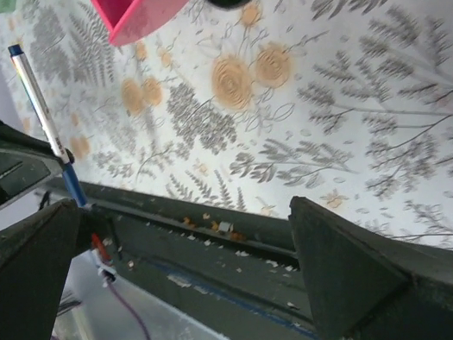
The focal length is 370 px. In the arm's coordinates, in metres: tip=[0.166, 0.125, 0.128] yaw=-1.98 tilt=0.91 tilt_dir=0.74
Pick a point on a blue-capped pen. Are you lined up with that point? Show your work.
Blue-capped pen: at (71, 185)
Going straight down, the gripper lands at: (346, 115)
Gap right in the image ~ -0.171 m
Gap up in the image ~ -0.093 m
Image right, in the arm's axes = (cos(yaw), sin(yaw)) = (cos(-1.98), sin(-1.98)) = (-0.398, -0.917)
Image up, in the arm's axes = (-sin(yaw), cos(yaw)) = (0.917, -0.398)
Move = gap right * image right + gap up * image up = -0.171 * (-0.398, -0.917) + (-0.093) * (0.917, -0.398) = (-0.017, 0.194) m
Target = tip + move = (0.166, 0.125) + (-0.017, 0.194) = (0.149, 0.319) m
Length of the move = sqrt((-0.017)**2 + 0.194**2) = 0.195 m
Lined up (within 0.02 m)? 0.195 >= 0.02, so no
